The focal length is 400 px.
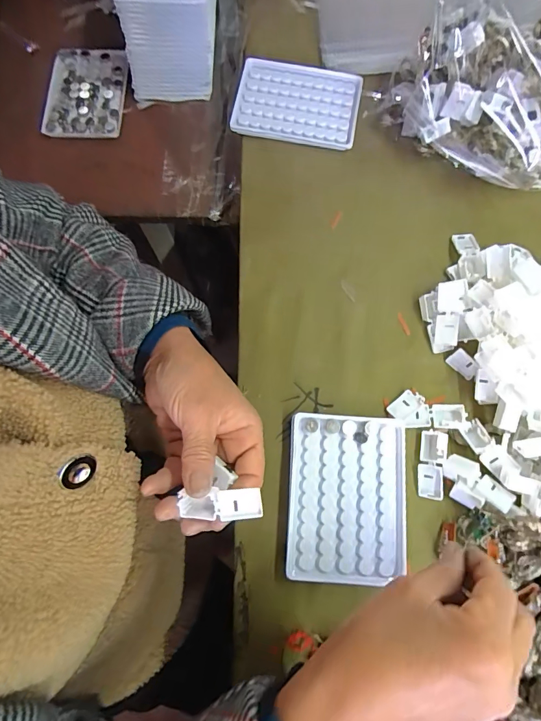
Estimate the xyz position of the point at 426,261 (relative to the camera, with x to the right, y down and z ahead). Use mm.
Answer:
(153, -97, 390)

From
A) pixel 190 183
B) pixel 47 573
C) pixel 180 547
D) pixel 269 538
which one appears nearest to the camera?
pixel 47 573

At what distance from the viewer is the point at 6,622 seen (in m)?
0.209

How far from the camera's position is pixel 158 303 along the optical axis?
318mm

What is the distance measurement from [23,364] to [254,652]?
27.3 centimetres

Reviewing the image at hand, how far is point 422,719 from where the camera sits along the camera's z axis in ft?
0.648

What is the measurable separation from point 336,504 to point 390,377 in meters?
0.123

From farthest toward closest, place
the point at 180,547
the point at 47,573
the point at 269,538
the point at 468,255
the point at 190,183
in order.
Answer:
the point at 190,183, the point at 180,547, the point at 468,255, the point at 269,538, the point at 47,573

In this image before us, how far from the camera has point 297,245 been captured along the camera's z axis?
39.7 cm

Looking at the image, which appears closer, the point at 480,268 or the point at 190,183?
the point at 480,268

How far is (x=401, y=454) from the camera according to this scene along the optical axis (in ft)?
1.105

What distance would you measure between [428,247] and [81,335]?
1.060ft

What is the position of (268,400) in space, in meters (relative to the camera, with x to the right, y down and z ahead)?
(-0.002, 0.036, 0.358)

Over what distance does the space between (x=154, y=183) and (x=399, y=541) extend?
455 millimetres

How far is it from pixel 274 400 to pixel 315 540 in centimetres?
12.0

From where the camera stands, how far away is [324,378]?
36.5 centimetres

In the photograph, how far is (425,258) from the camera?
0.389 meters

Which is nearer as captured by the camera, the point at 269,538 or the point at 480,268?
the point at 269,538

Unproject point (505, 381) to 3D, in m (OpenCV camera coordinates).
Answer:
(0.192, 0.017, 0.324)

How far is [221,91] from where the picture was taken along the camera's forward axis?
0.482 meters

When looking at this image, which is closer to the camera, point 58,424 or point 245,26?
point 58,424

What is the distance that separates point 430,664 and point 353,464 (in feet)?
0.499

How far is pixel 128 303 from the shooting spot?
0.315 meters
